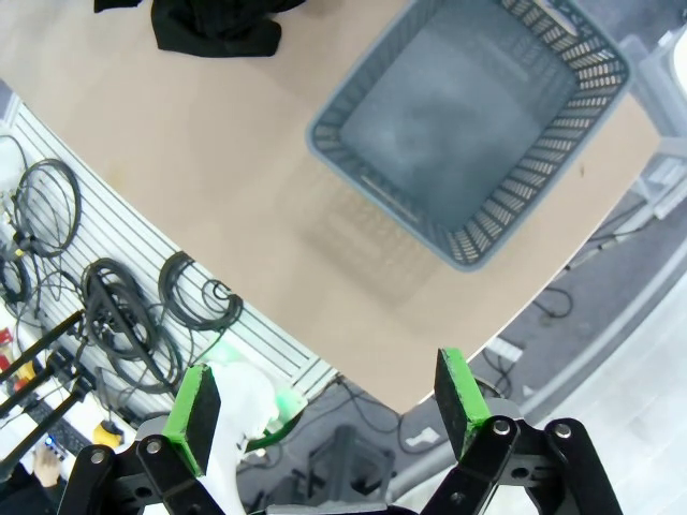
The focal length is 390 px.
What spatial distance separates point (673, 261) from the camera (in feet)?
4.186

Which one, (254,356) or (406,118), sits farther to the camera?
(254,356)

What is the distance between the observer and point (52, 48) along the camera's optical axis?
47.7 centimetres

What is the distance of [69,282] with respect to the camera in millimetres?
784

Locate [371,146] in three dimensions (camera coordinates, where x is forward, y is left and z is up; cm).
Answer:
(47.2, -3.5, 14.8)

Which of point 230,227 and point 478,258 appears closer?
point 478,258

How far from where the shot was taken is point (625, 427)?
3.548 feet

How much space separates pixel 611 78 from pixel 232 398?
792mm

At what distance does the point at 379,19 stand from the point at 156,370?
789 mm

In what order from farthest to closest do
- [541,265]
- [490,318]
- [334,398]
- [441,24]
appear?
[334,398] > [490,318] > [541,265] > [441,24]

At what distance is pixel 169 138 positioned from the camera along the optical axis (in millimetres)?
506

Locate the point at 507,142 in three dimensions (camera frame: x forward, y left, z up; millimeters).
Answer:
(446, -206, 155)

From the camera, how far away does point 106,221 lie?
72.8 cm

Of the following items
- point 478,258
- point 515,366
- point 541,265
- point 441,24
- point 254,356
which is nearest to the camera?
point 478,258

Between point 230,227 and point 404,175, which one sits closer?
point 404,175

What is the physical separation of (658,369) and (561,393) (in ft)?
1.585

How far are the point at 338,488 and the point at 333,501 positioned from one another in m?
0.062

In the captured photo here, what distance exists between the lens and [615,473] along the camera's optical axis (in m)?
0.981

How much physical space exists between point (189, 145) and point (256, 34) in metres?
0.182

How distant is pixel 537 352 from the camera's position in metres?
1.504

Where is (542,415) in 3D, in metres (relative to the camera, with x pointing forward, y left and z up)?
(1.502, -0.891, -0.675)

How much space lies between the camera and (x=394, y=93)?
1.467 feet

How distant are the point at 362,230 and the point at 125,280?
1.778ft
